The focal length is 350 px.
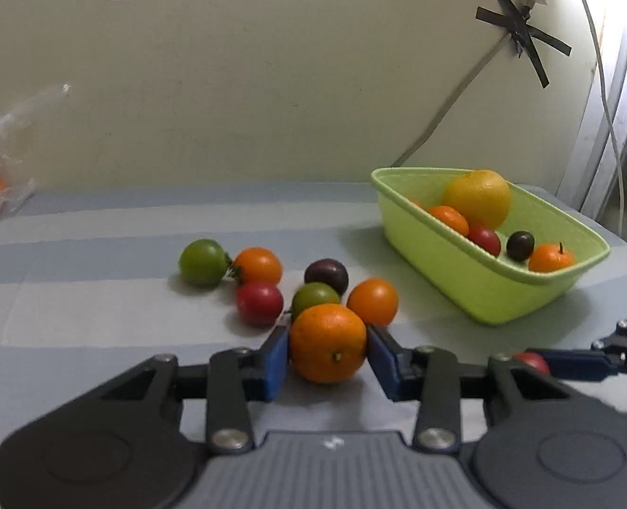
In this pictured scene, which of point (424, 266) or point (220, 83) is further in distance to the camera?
point (220, 83)

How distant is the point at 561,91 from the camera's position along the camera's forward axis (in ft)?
1.45

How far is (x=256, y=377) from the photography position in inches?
4.05

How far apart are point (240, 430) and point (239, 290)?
0.422 feet

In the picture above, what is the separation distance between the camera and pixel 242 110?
34.2 cm

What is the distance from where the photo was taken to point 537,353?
158 millimetres

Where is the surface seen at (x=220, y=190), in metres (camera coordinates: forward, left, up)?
(0.355, 0.098, 0.067)

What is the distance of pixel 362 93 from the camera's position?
14.57 inches

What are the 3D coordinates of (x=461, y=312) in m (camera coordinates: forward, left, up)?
(0.217, -0.098, -0.039)

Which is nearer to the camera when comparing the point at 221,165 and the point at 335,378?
the point at 335,378

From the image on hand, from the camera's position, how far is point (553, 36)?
1.237ft

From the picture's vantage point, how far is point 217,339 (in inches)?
7.00

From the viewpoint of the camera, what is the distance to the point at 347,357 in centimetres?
14.2

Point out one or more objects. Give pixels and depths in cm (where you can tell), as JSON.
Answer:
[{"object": "taped cable", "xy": [518, 31]}, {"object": "light green basket", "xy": [489, 296], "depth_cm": 18.9}, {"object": "large yellow fruit", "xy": [478, 198], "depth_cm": 27.2}]

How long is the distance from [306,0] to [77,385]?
0.38 metres

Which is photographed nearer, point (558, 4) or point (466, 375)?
point (466, 375)

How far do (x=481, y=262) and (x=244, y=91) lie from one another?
0.934 ft

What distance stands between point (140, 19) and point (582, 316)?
480mm
